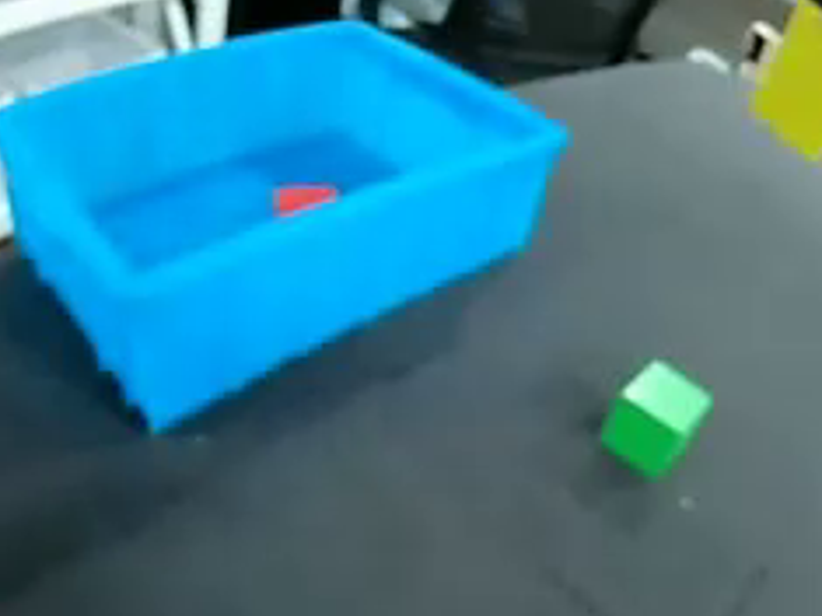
Input: Is the small green cube @ (x=666, y=407) down or up from the blue plastic box @ (x=152, y=169) as it appears in the image?
Output: down
Input: Which side is the blue plastic box @ (x=152, y=169) on compared to the small green cube @ (x=666, y=407) in the image, right or left?
Output: left
Input: For grasp planning: is the width of the small green cube @ (x=666, y=407) less than 5 centimeters? Yes or no?
Output: yes
